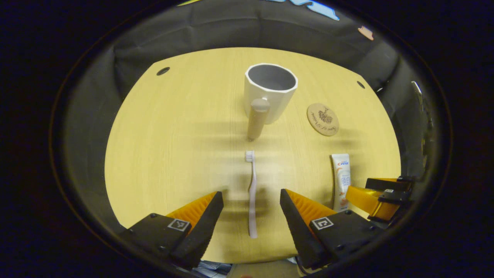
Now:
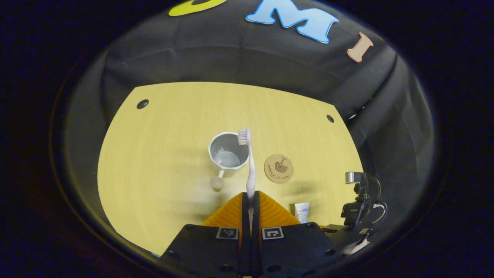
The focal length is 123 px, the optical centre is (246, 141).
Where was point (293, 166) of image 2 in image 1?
[338, 119]
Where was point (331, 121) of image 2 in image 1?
[362, 87]
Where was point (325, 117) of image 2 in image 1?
[356, 83]
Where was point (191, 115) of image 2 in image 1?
[219, 70]
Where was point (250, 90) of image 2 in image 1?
[278, 53]
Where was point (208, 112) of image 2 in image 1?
[238, 67]
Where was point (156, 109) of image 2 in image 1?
[177, 73]
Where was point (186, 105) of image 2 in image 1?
[214, 64]
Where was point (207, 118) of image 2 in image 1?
[238, 71]
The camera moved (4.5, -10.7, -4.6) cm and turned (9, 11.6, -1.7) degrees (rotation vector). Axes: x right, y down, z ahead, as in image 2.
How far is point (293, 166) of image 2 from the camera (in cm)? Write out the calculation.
Match in image 1: (338, 119)
Lens distortion: too large to triangulate
Depth ≈ 37.1 cm
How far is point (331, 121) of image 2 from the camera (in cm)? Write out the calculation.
Match in image 1: (362, 87)
Lens distortion: too large to triangulate
Depth ≈ 58.0 cm
